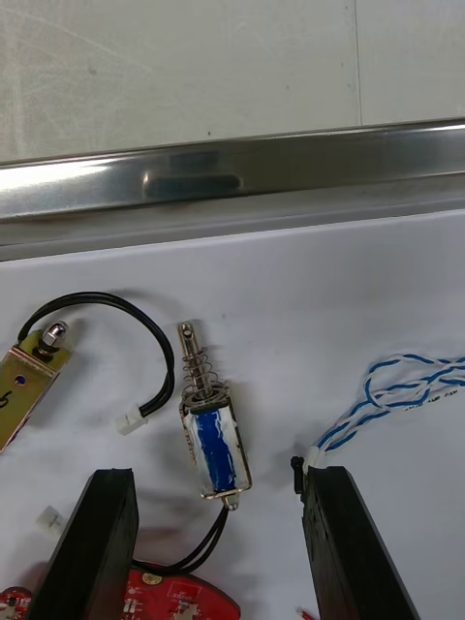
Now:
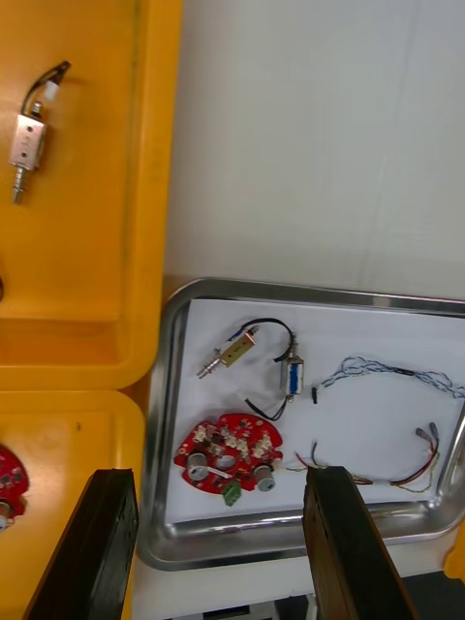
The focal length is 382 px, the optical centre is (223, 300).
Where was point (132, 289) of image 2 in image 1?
out of view
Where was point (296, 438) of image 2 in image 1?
[291, 578]
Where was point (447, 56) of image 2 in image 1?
out of view
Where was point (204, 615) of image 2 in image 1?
out of view
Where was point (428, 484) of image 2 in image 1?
out of view
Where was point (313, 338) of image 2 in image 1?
[257, 328]
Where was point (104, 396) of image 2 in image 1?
out of view
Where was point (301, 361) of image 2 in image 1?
[225, 399]
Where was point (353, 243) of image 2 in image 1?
[302, 28]
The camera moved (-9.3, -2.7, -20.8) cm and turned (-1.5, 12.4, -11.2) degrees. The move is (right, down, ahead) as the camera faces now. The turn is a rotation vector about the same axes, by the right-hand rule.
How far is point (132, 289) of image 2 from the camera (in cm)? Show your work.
Match in image 1: out of view, so can't triangulate
Depth by eye ≈ 21.3 cm
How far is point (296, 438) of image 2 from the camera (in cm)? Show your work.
Match in image 1: (291, 578)
Lens distortion: small
With the camera's turn undone = (291, 578) rotated by (1.5, -12.4, 11.2) degrees = (155, 563)
Shift in x = 155 − 296 = -141 px
Pixels from centre = 155 − 223 = -68 px
Depth = (focal length × move right − pixels from centre × move ahead) ÷ shift = (382 × (-9.3) − (-68) × (-20.8)) ÷ (-141) = (-3552.6 − 1414.4) ÷ (-141) = -4967 ÷ (-141) = 35.2 cm
